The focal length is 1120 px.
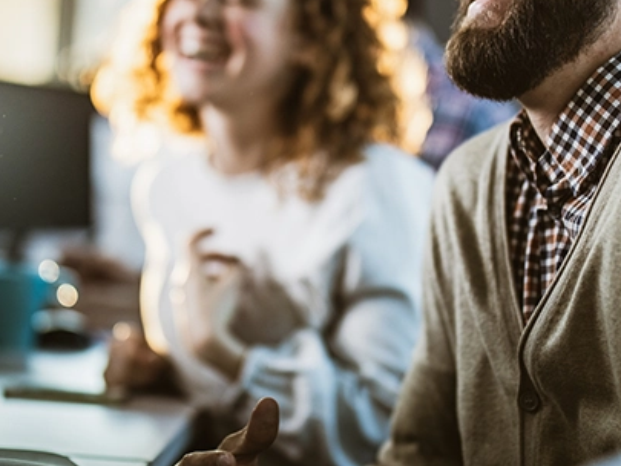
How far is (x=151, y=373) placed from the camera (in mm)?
1727

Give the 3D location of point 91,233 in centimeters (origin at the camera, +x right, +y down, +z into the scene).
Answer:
(-58, 0, 296)

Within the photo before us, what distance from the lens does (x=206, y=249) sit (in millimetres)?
1816

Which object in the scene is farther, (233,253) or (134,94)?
(134,94)

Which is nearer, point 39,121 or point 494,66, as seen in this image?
point 494,66

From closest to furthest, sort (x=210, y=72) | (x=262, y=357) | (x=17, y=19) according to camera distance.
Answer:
(x=262, y=357), (x=210, y=72), (x=17, y=19)

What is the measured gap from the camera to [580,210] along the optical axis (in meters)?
1.08

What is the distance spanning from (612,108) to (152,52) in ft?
4.31

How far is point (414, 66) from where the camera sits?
7.44 ft

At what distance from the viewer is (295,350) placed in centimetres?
170

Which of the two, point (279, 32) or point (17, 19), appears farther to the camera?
point (17, 19)

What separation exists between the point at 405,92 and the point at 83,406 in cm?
92

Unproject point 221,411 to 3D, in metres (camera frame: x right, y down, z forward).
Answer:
(-0.13, 0.27, 1.67)

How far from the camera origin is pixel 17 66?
4.87 metres

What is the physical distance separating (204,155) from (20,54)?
306 centimetres

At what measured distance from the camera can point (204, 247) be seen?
5.97ft

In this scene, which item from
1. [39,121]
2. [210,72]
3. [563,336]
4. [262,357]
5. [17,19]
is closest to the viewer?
[563,336]

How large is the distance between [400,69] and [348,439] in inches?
32.3

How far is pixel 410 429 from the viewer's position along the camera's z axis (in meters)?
1.33

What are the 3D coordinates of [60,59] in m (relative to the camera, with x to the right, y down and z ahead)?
(-1.14, -0.79, 5.07)

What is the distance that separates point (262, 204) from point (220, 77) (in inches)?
9.5

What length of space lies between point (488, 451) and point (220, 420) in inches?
22.8

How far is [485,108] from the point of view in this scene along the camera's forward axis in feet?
8.64
